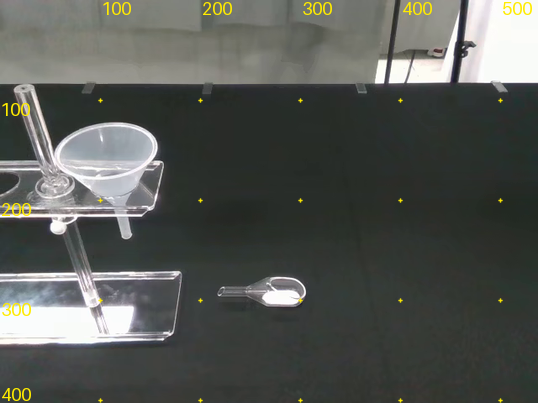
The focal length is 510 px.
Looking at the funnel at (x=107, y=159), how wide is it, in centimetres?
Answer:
7.4
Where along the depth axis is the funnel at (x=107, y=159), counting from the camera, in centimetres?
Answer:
49.2
